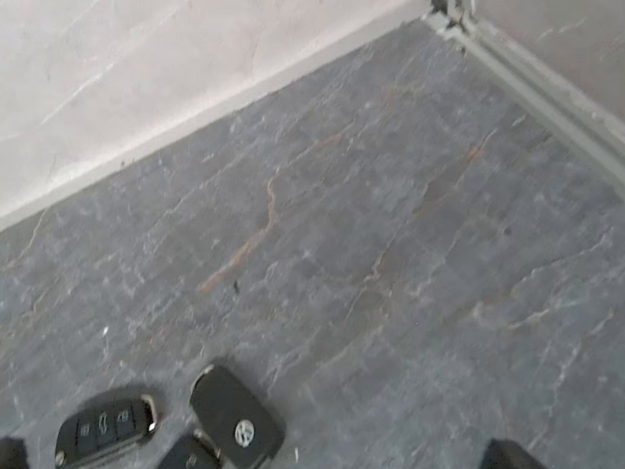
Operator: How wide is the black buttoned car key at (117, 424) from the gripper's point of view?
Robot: 3.6 cm
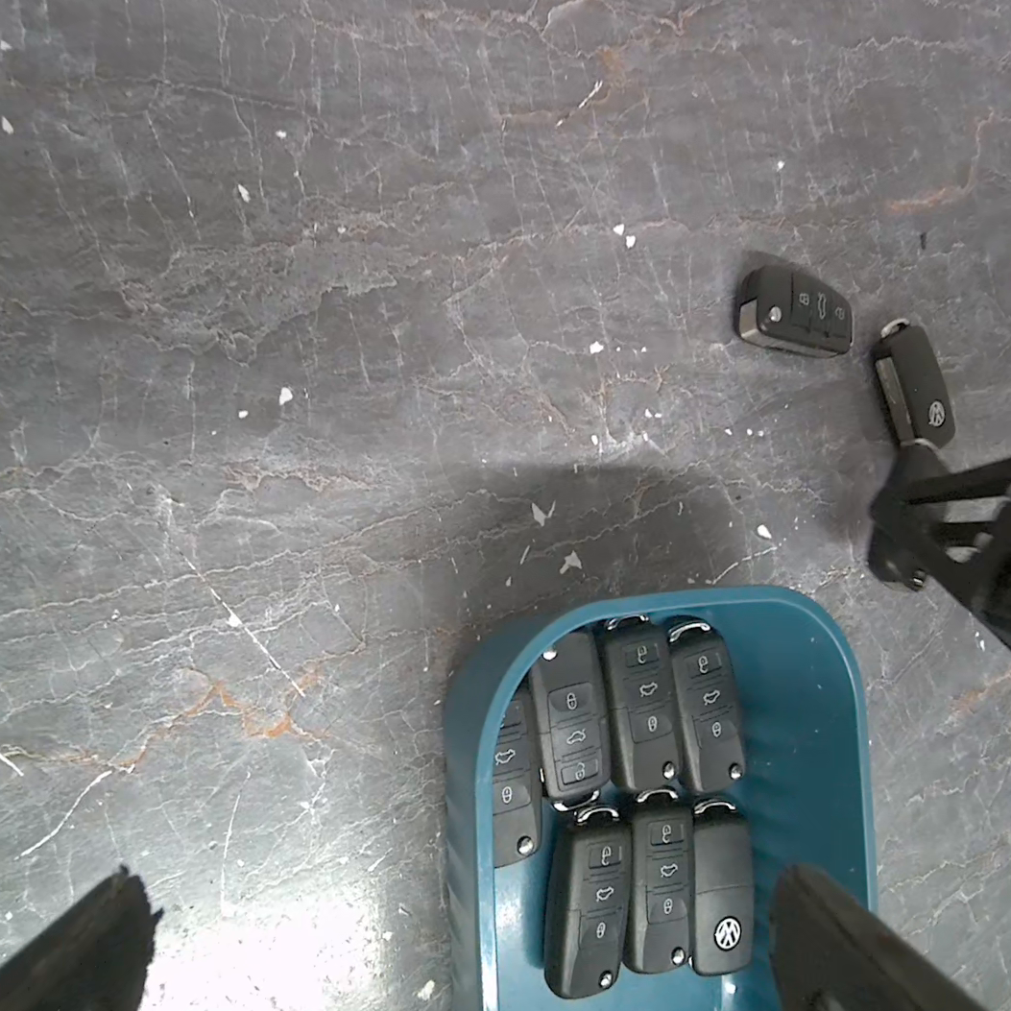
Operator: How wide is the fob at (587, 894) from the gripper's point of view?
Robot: 3.4 cm
